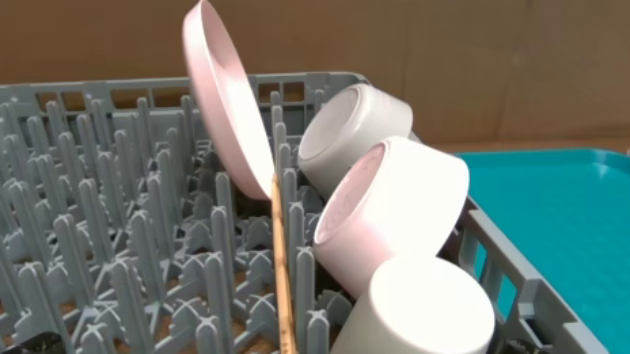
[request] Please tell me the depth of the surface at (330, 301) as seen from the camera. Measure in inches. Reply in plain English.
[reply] The distance from the camera to the surface at (330, 301) is 11.8 in.
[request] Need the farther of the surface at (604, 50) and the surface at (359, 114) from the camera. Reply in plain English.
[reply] Depth comparison of the surface at (604, 50) and the surface at (359, 114): the farther is the surface at (604, 50).
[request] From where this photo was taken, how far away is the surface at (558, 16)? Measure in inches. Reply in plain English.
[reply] The z-distance from the camera to the surface at (558, 16) is 23.1 in.
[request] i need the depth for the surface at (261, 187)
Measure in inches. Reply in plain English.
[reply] The picture puts the surface at (261, 187) at a depth of 13.8 in.
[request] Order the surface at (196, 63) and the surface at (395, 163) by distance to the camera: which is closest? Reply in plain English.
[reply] Between the surface at (196, 63) and the surface at (395, 163), the lens is nearest to the surface at (395, 163).
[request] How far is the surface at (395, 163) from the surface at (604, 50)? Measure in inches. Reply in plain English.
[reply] The direct distance between the surface at (395, 163) and the surface at (604, 50) works out to 19.8 in.
